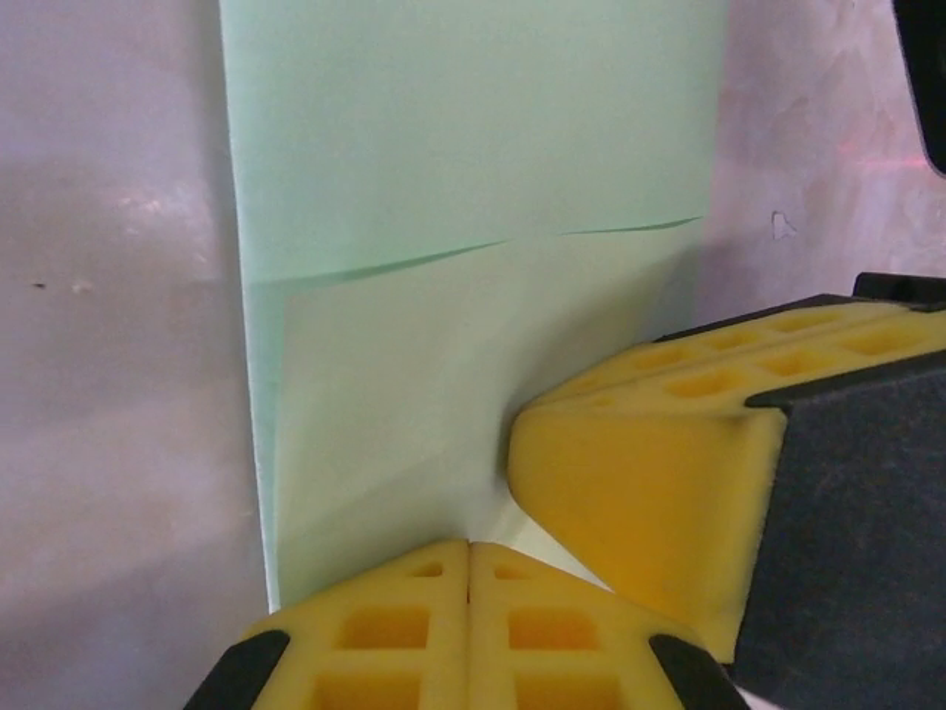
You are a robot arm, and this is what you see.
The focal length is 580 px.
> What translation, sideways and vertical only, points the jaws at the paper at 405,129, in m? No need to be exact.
left 0.01 metres; up 0.07 metres
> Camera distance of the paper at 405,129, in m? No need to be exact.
0.07 metres
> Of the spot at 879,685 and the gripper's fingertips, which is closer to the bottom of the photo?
the spot at 879,685
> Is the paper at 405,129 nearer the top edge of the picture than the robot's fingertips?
yes
